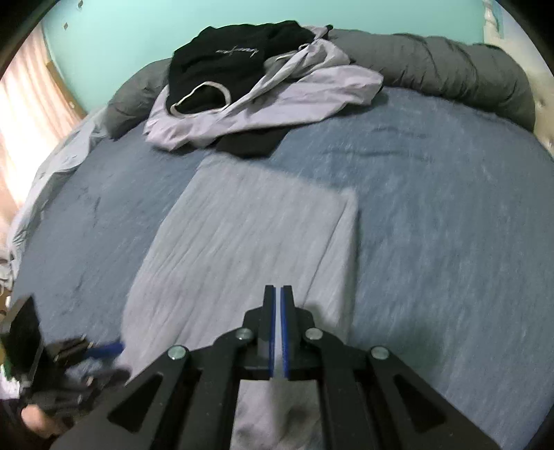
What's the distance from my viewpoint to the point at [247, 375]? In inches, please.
Around 3in.

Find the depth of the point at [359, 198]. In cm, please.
Around 25cm.

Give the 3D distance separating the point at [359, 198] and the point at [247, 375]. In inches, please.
Around 9in.

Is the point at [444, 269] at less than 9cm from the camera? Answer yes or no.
No.

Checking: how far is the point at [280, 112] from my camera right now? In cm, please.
Around 36cm.

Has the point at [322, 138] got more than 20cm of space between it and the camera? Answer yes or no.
Yes.

